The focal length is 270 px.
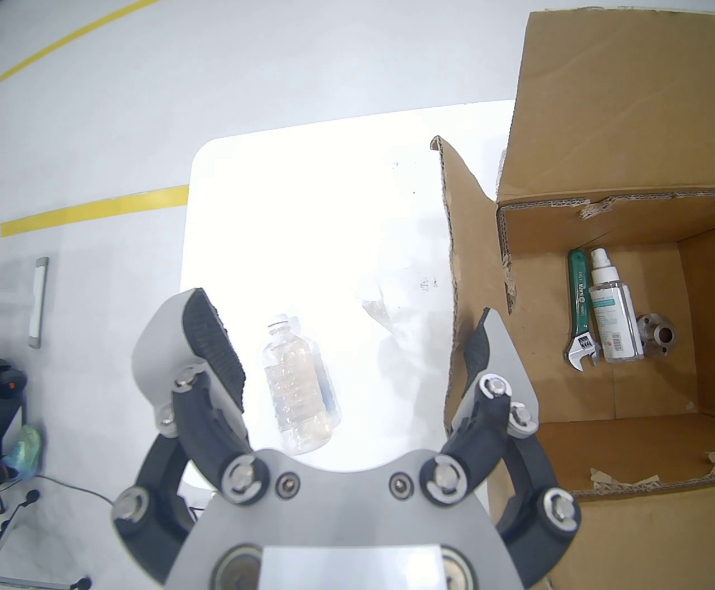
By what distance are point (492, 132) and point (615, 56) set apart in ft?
0.881

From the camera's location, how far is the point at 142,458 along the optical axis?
1108 millimetres

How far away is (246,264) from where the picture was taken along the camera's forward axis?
0.434 meters

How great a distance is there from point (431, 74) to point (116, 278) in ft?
5.584

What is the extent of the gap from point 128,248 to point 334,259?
135.5 centimetres

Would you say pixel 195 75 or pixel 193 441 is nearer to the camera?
pixel 193 441

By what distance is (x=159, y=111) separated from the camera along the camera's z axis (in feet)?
4.274

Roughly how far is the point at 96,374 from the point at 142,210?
816 mm

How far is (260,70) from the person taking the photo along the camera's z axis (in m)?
1.214

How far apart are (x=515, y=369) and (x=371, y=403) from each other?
1.013 ft

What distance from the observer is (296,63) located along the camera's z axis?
1180 mm

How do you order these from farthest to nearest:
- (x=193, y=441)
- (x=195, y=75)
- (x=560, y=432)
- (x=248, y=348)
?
1. (x=195, y=75)
2. (x=248, y=348)
3. (x=560, y=432)
4. (x=193, y=441)

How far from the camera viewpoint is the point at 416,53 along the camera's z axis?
1082 mm

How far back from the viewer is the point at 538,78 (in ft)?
0.513

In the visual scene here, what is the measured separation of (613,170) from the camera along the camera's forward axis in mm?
190

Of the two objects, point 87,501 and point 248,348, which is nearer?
point 248,348

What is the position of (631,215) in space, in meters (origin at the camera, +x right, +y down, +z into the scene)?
(0.271, -0.079, 0.235)

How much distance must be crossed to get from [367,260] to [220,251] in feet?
0.815

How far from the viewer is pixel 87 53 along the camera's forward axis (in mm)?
1486

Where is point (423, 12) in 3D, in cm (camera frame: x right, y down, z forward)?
(33.3, -127.7, 109.7)

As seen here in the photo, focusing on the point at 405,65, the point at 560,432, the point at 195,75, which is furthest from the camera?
the point at 195,75

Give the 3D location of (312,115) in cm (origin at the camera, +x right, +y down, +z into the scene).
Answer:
(-15.7, -79.4, 113.8)

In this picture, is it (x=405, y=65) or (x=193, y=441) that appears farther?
(x=405, y=65)
